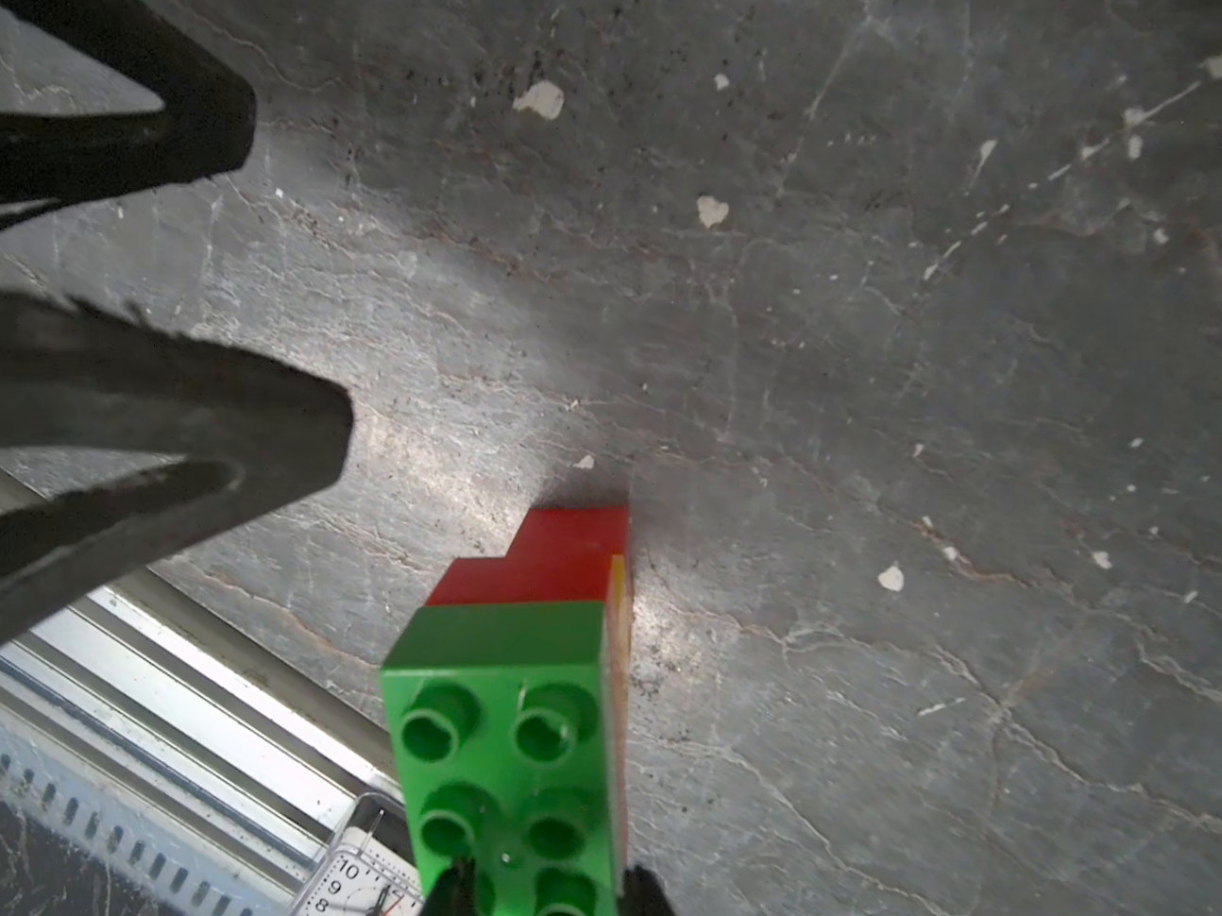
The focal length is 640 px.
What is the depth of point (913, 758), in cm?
21.0
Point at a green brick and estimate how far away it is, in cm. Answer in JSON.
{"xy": [498, 701], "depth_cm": 9.0}
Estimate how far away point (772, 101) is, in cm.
15.7
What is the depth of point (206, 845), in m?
0.269
